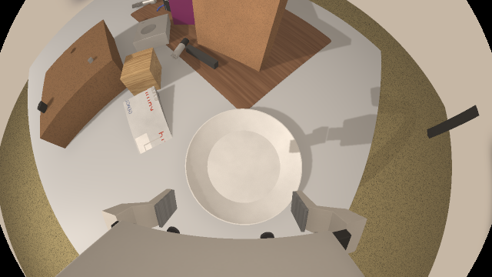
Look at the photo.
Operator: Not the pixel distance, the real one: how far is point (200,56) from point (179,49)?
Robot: Roughly 0.049 meters.
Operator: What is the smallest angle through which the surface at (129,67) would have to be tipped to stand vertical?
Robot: Roughly 90 deg.
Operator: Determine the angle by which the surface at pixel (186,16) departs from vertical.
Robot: Roughly 0 deg.
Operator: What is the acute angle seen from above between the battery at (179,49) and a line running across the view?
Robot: Roughly 75 deg.
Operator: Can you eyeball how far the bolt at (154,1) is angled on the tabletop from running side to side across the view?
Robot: Roughly 7 deg.
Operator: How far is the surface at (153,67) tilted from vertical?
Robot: Roughly 2 deg.
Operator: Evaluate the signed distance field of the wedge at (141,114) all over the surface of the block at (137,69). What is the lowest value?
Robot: Roughly 0.007 meters.
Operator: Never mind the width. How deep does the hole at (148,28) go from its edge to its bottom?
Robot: Roughly 0.012 meters.
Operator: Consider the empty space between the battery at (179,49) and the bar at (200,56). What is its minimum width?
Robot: Roughly 0.006 meters.
